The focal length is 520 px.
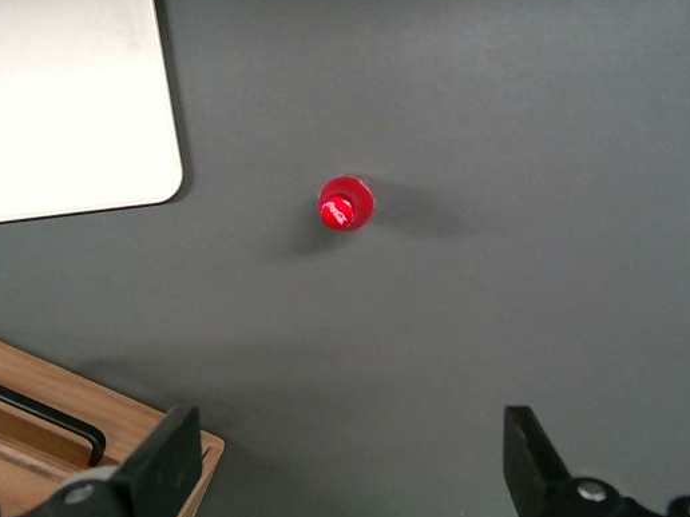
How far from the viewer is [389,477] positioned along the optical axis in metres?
0.651

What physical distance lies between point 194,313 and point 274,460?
210 mm

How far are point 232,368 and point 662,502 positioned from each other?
566mm

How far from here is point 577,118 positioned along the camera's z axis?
55.3cm

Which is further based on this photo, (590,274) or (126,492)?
(590,274)

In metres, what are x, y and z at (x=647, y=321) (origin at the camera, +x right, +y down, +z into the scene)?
(0.361, 0.075, 0.591)

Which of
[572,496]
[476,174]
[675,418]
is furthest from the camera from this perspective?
[675,418]

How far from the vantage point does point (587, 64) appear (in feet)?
1.778

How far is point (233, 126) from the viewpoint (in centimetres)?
58.4

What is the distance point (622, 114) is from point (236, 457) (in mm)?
616

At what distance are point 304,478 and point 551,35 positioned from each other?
60.2cm

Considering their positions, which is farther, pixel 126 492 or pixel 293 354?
pixel 293 354

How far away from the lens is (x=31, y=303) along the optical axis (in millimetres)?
643

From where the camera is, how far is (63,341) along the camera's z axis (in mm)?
650

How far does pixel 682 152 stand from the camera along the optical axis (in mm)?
551

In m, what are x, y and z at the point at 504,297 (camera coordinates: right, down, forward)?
(0.188, 0.046, 0.598)

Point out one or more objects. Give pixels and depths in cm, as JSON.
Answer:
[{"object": "cabinet", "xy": [26, 452], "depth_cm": 51.3}, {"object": "black handle", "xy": [26, 404], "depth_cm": 55.1}]

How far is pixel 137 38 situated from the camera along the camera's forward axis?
0.573m
